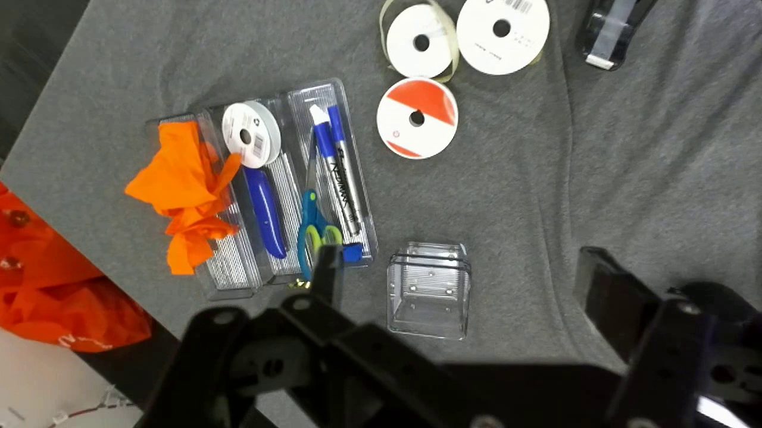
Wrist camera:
Output the position of the blue handle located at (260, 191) relative to the camera: x, y, z in metres, axes x forward, y left, z up.
Answer: (0.569, 0.160, 0.033)
Camera-frame coordinates of the spool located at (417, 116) (x forward, y left, z up), in metres?
Answer: (0.550, -0.042, 0.126)
